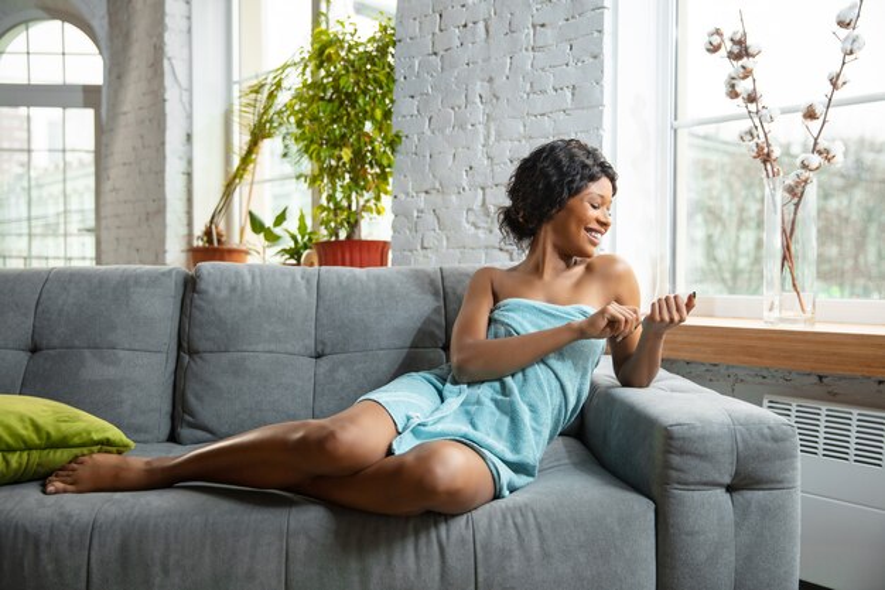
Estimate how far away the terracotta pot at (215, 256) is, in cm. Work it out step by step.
Edge pixels: (188, 257), (250, 252)
Real size ~ 32.5 cm
Size in the image = sqrt((250 - 188)**2 + (257 - 252)**2) = 62 px
Focal length ~ 810 px
Distance = focal length * real size / size in the image = 810 * 32.5 / 62 = 424.6 cm
